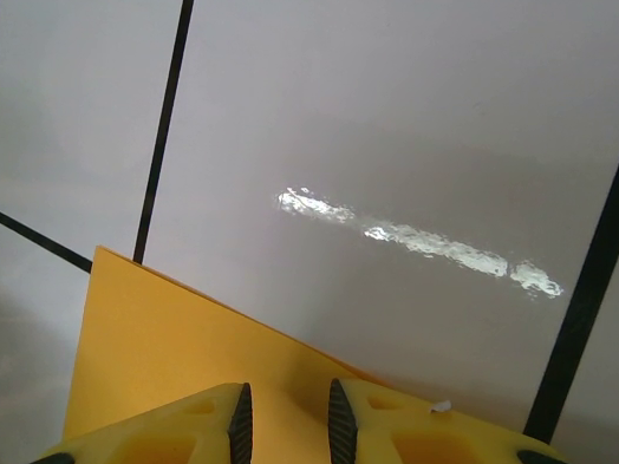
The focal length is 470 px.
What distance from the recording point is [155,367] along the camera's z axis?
12.1cm

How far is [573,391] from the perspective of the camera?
7.5 cm

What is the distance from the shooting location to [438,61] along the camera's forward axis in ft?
0.278

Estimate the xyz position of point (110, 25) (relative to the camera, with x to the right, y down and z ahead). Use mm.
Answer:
(-57, -59, 130)

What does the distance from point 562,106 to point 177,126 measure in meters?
0.084

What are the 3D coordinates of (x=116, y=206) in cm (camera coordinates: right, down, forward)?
(-5.5, -0.7, 12.9)

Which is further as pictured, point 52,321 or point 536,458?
point 52,321

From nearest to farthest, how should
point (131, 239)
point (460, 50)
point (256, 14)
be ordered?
point (460, 50), point (256, 14), point (131, 239)

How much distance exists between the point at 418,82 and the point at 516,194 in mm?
27

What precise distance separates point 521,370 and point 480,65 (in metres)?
0.052

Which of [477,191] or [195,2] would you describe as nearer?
[477,191]

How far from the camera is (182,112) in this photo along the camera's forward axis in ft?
0.380

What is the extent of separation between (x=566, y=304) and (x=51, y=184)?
144 mm

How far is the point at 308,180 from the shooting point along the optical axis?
0.098 meters

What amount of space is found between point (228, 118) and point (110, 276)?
0.059m

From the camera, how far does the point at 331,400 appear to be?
0.302 ft

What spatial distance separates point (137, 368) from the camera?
0.125 m

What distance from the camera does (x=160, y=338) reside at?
0.120m

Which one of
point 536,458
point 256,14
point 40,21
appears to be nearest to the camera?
point 536,458

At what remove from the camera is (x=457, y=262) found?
0.083 meters

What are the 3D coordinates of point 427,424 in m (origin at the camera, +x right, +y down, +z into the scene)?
(0.018, 0.029, 0.072)

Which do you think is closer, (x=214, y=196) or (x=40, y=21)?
(x=214, y=196)

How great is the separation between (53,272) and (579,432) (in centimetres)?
14.4
